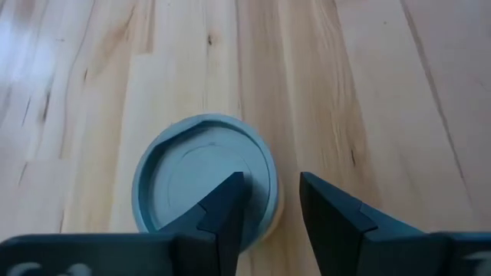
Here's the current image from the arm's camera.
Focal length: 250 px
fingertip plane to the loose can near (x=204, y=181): 0.7 cm
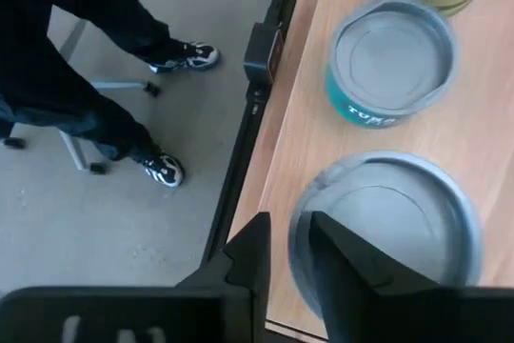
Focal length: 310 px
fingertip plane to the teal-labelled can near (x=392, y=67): 7.6 cm
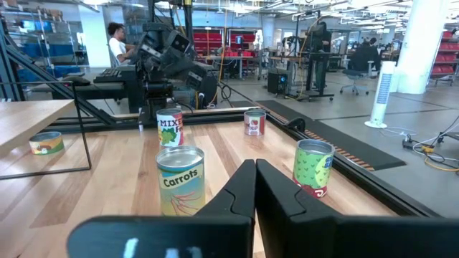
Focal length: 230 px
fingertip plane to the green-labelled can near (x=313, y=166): 24.1 cm
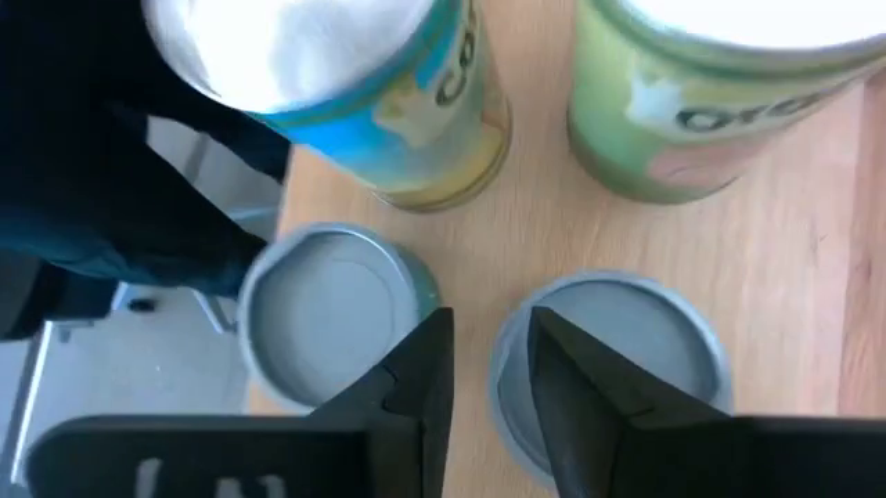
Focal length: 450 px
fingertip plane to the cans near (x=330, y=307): 3.8 cm
